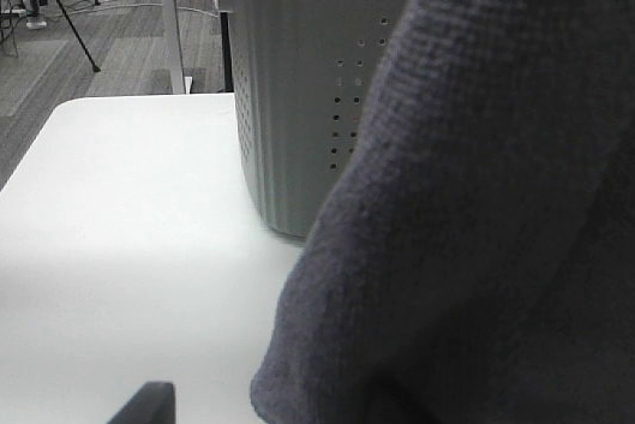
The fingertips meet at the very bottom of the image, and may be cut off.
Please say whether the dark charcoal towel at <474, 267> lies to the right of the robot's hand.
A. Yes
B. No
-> A
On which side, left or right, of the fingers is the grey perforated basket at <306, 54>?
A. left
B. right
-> B
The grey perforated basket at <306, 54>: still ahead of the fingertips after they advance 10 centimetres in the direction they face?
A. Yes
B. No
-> A
